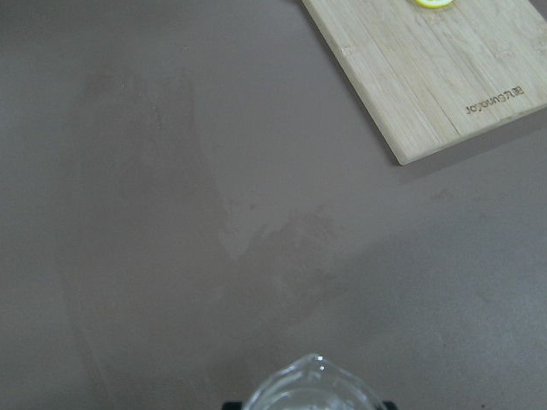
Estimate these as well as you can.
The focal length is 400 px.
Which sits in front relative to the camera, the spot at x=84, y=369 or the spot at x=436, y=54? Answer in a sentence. Measured from the camera, the closer of the spot at x=84, y=369 and the spot at x=436, y=54 is the spot at x=84, y=369.
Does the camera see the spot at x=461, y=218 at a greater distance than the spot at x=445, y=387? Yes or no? yes
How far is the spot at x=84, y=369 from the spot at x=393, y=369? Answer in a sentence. The segment joining the spot at x=84, y=369 and the spot at x=393, y=369 has a length of 10.5 inches.
